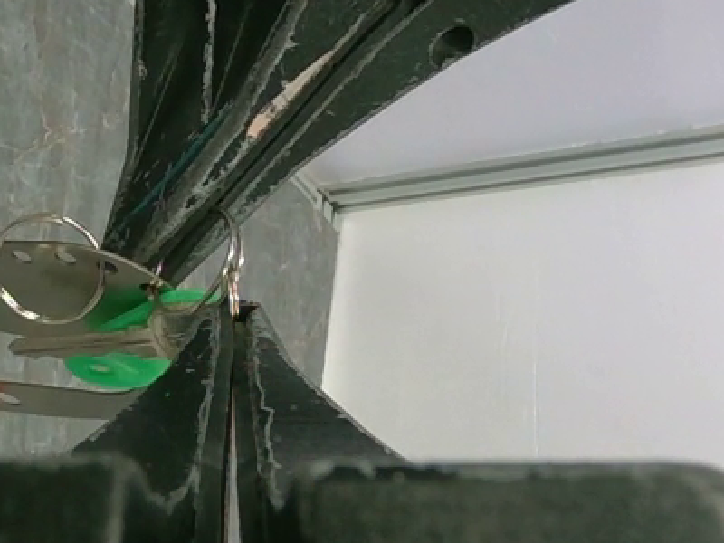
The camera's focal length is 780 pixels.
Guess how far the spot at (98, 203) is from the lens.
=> 23.6 inches or so.
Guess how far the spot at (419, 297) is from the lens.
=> 38.2 inches or so.
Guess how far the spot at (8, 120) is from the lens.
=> 20.4 inches or so.
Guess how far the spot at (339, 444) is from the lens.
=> 3.3 inches or so.
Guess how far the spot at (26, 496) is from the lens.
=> 1.3 inches or so.
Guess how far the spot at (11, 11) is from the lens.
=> 20.7 inches or so.
